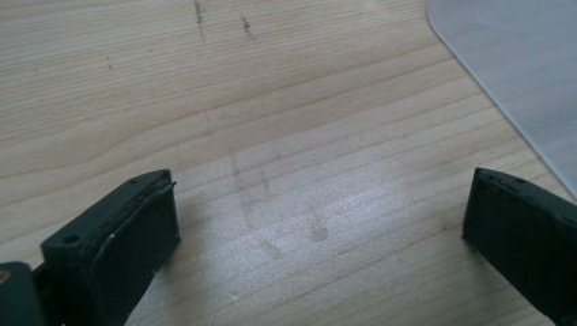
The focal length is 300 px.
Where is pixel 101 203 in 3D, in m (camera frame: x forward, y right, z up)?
(0.066, -0.042, -0.009)

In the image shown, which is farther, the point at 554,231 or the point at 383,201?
the point at 383,201

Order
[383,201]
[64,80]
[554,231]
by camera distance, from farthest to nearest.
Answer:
[64,80]
[383,201]
[554,231]

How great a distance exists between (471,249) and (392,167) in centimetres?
3.7

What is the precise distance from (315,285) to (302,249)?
1.2 cm

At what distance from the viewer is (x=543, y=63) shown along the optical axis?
12.9 centimetres

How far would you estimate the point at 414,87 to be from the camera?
126 millimetres

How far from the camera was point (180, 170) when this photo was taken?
0.11 metres

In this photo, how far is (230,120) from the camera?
118 millimetres

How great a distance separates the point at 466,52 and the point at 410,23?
0.03 meters

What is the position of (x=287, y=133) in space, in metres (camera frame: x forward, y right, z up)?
(0.116, 0.000, 0.012)

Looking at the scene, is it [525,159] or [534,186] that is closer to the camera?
[534,186]

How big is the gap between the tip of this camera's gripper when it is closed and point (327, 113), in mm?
29

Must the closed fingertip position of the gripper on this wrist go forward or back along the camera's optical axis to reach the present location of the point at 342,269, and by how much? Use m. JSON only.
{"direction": "back", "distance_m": 0.019}

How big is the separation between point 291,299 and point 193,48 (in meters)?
0.11

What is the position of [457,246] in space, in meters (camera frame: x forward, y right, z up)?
(0.098, 0.057, -0.028)

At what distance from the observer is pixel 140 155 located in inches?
4.38

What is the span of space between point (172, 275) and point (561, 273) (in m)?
0.10

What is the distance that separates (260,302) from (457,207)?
0.07 meters

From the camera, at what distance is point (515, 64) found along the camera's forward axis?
5.08 inches

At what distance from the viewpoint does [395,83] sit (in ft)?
0.41

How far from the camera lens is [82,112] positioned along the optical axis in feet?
0.39

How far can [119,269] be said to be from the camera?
0.202 feet

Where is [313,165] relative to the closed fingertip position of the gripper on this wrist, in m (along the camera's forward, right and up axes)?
(-0.003, 0.000, 0.007)

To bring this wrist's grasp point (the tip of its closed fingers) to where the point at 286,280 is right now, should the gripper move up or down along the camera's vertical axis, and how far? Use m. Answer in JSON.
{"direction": "down", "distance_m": 0.030}

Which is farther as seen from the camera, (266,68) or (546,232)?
(266,68)

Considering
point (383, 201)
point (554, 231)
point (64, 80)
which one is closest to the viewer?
point (554, 231)
